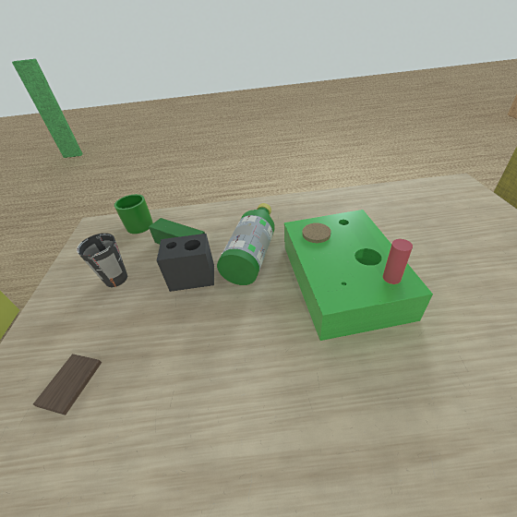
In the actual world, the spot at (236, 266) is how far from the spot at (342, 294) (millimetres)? Roughly 172 millimeters.
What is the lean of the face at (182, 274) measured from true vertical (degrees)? Roughly 0 deg.
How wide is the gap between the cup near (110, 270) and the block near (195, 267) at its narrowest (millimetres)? Roughly 75 millimeters.
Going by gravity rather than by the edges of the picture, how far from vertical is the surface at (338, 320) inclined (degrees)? Roughly 0 deg.
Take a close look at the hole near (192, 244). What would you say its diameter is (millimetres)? Roughly 27 millimeters.
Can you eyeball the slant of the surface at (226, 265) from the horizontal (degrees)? Roughly 90 deg.
